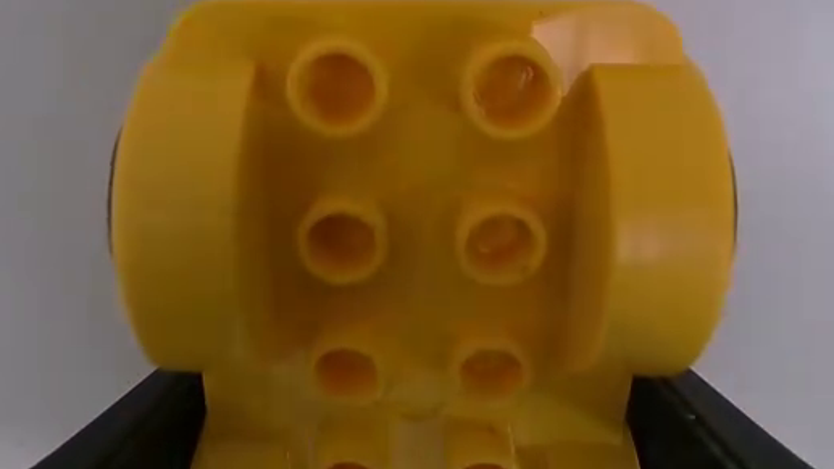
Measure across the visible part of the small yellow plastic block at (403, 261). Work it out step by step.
Real size ≈ 6.0 cm
Opposite edges: (116, 261), (729, 261)
Size in the image = 729 - 116 = 613 px
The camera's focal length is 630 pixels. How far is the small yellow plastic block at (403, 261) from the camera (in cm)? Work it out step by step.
Distance = focal length * real size / size in the image = 630 * 6.0 / 613 = 6.2 cm
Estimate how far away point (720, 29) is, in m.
0.096
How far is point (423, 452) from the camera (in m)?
0.075
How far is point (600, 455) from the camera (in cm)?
6.0
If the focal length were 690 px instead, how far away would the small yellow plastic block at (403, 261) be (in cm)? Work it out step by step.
Distance = focal length * real size / size in the image = 690 * 6.0 / 613 = 6.8 cm
